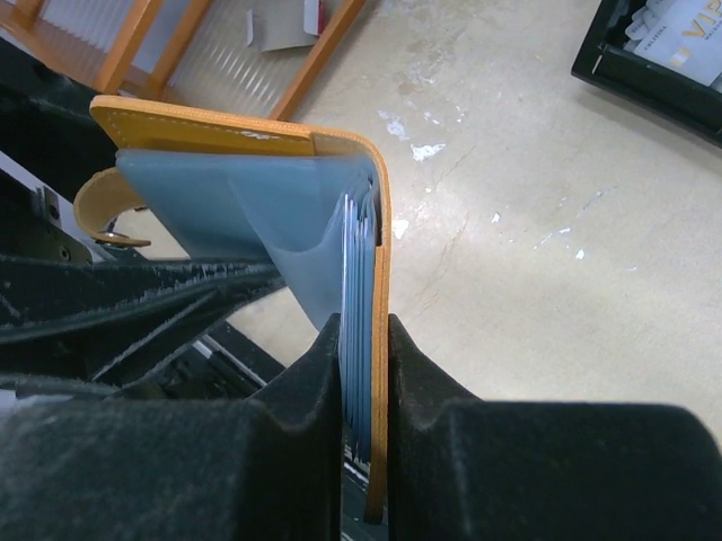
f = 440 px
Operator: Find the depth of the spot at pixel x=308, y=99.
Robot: 441 mm
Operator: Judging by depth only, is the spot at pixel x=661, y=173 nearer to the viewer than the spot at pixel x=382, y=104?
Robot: yes
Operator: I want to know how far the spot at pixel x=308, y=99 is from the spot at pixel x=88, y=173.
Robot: 325 mm
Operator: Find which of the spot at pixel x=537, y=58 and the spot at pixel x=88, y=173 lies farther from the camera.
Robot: the spot at pixel x=537, y=58
